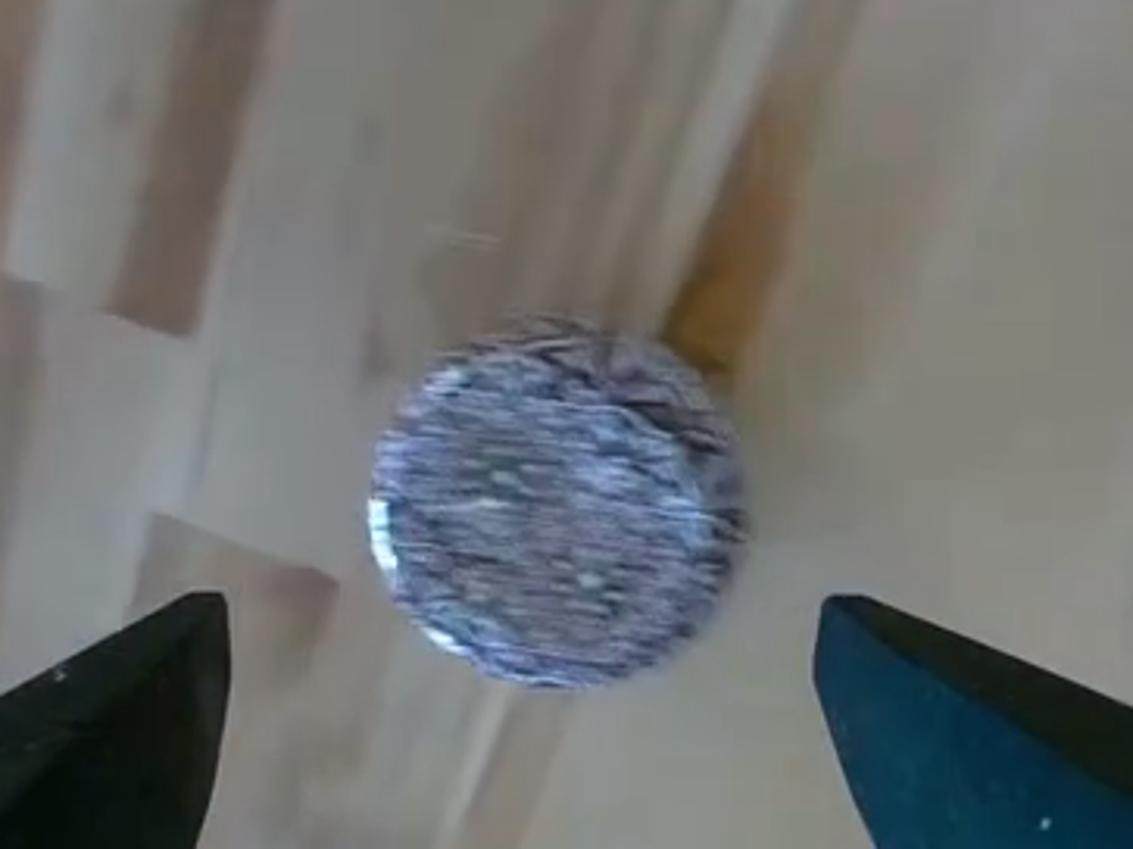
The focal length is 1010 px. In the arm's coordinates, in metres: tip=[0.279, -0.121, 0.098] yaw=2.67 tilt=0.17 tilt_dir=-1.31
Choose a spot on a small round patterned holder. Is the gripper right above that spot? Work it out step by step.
Small round patterned holder: pixel (557, 500)
Spot straight below the gripper: (533, 513)
Offset right in the image ≈ 0.004 m
Offset up in the image ≈ 0.002 m
Image right, in the arm's axes = (cos(yaw), sin(yaw)) = (cos(2.67), sin(2.67)) = (-0.891, 0.454)
Image up, in the arm's axes = (-sin(yaw), cos(yaw)) = (-0.454, -0.891)
Move = offset right * image right + offset up * image up = 0.004 * (-0.891, 0.454) + 0.002 * (-0.454, -0.891) = (-0.004, 0.000) m
Target = tip + move = (0.279, -0.121) + (-0.004, 0.000) = (0.275, -0.121) m
Length of the move = sqrt((-0.004)^2 + 0.000^2) = 0.004 m
Lined up (within 0.02 m)? 0.004 < 0.02, so yes
